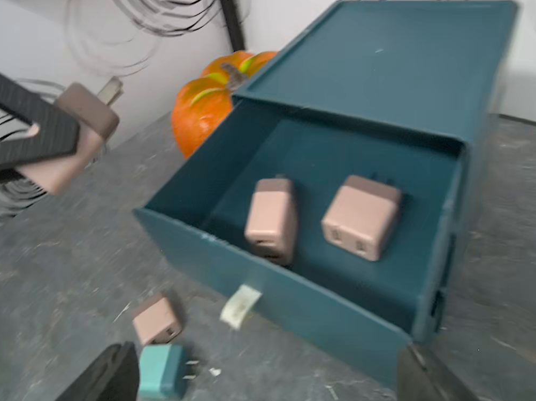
Operator: how much to nudge the hand left or right for the orange pumpkin at [203, 107]
Use centimetres. Digits only. Count right as positive.
Robot: -9.3
Operator: Camera-to-orange pumpkin at [203, 107] range in centimetres? Digits only.
Robot: 51.1
